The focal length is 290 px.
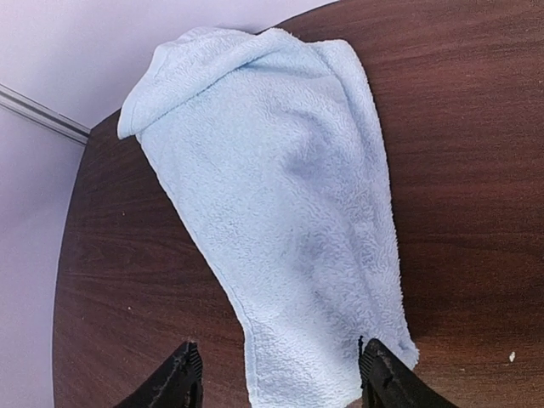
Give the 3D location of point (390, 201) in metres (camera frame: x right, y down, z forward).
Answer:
(0.065, -0.001, 0.155)

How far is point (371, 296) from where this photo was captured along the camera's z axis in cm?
11.0

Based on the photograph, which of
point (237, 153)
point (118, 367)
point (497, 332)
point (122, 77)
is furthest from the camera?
point (122, 77)

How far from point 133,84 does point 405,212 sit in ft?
1.301

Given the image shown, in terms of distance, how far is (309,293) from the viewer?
0.421 feet

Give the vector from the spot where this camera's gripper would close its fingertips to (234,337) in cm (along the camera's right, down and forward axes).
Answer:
(-3.0, 3.8, 8.9)

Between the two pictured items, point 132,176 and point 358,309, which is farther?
point 132,176

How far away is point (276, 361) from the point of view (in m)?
0.139

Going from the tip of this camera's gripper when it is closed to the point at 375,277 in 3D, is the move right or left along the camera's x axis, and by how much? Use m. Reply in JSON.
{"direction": "right", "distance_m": 0.042}

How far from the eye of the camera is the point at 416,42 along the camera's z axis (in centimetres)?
17.2

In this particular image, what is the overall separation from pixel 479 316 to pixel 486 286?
1.6cm

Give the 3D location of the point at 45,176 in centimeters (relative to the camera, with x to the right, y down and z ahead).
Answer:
(-44.9, -5.0, 43.5)

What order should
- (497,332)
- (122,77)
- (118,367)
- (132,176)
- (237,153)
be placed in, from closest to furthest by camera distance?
1. (497,332)
2. (237,153)
3. (118,367)
4. (132,176)
5. (122,77)

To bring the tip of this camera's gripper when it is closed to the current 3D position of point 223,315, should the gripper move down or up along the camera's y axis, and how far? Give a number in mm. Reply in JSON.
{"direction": "down", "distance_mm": 25}

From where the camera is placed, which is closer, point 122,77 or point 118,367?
point 118,367

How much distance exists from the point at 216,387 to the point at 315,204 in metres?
0.155

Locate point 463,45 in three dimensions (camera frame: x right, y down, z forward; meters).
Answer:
(0.132, -0.110, 0.152)

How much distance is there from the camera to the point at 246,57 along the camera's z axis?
0.604 ft

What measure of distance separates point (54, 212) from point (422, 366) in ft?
1.989

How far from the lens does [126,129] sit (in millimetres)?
233

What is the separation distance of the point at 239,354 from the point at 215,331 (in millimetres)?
25

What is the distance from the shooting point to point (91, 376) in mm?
263

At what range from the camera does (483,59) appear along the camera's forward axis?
143 mm

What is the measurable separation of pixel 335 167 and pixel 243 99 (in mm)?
73

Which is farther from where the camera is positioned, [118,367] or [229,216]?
[118,367]

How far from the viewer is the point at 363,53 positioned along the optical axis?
0.194m

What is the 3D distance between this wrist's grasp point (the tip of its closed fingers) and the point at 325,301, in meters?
0.035
